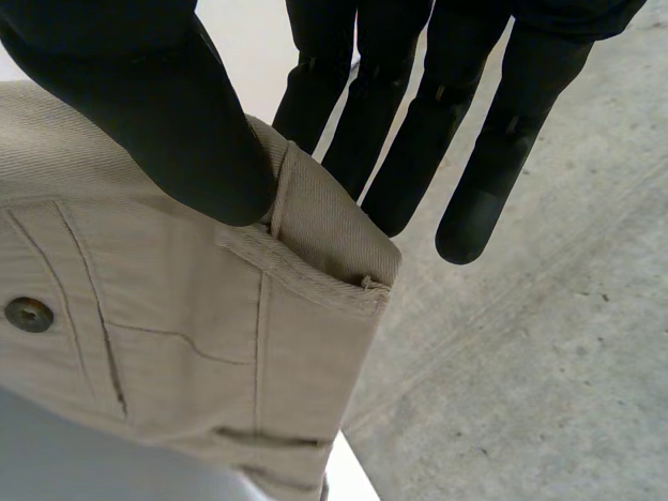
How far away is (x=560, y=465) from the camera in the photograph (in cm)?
52.7

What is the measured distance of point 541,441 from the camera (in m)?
0.55

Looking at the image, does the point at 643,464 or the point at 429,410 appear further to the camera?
the point at 429,410

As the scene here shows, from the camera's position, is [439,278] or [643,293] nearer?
[643,293]

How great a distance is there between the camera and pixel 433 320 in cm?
65.9

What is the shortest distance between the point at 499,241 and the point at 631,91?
0.29m

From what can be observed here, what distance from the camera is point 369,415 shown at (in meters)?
0.66

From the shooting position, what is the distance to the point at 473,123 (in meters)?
0.73

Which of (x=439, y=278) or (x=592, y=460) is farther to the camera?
(x=439, y=278)

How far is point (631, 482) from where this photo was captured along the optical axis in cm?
49.1

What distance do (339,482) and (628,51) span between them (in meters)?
0.76

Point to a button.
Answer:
(29, 313)

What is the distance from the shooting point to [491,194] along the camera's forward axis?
133 mm

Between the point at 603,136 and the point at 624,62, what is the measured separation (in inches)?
4.80

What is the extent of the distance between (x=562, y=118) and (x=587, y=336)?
0.34m

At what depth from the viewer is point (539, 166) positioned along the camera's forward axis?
0.65 m

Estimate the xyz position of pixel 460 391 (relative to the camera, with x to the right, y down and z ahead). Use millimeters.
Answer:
(183, 203, 609)

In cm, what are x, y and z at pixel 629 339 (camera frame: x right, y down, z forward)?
(37.5, 11.3, 53.2)
